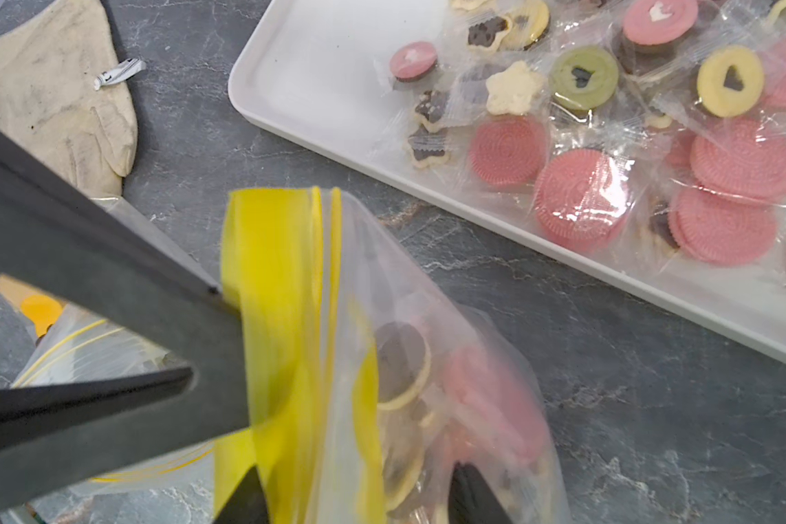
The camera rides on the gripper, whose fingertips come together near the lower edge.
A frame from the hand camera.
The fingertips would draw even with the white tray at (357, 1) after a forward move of 31.2 cm.
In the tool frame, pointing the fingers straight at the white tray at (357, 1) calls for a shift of 0.4 cm left and 7.8 cm up.
